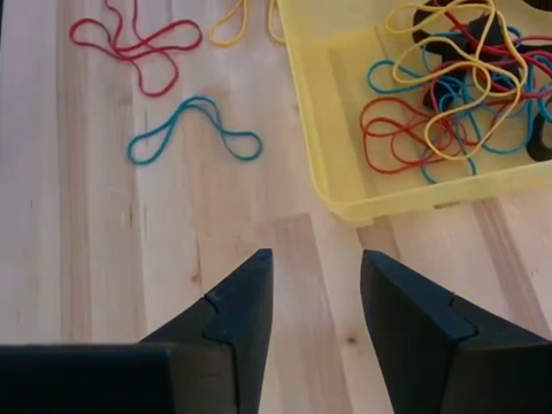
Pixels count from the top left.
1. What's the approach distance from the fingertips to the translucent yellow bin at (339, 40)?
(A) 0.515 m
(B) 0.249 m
B
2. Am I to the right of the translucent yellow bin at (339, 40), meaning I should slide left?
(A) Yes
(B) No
B
